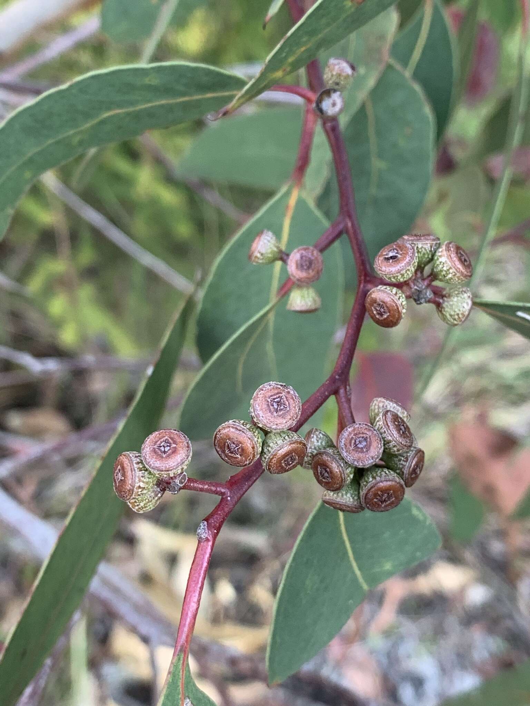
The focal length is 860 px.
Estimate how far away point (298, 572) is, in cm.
13.0
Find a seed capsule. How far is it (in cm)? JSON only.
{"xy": [136, 483], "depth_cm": 10.8}
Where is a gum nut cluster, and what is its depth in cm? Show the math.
Pixel: (366, 460)
Opposite edges: (322, 486), (413, 435)
Span in the image = √((413 - 322)² + (486 - 435)²) = 104 px
Real span ≈ 1.4 cm
Depth = focal length · real span / span in the image = 860 · 1.4 / 104 = 11.6 cm
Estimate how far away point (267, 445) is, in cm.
10.8
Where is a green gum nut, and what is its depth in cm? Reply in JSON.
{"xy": [316, 445], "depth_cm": 11.8}
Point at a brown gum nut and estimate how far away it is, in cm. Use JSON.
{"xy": [167, 452], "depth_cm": 10.7}
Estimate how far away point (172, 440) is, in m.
0.107
